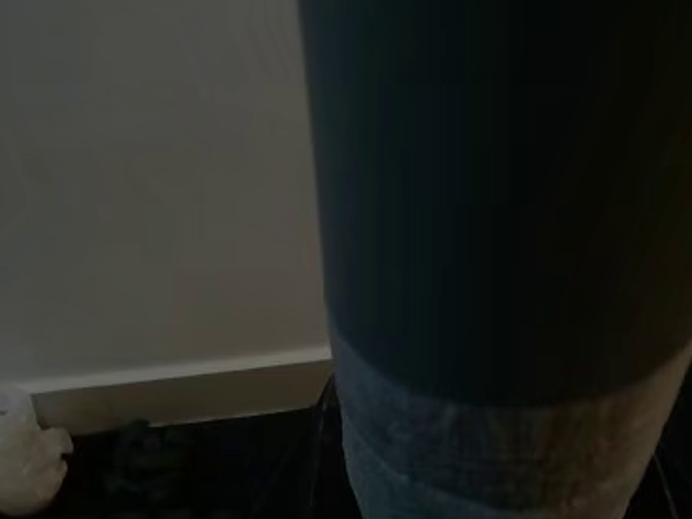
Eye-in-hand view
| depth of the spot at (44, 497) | 810 mm |
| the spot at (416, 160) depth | 50 mm |
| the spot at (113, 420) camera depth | 880 mm |
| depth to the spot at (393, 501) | 59 mm |
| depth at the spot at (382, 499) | 60 mm |
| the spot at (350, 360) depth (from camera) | 57 mm |
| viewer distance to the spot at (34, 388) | 839 mm |
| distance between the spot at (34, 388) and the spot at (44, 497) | 115 mm |
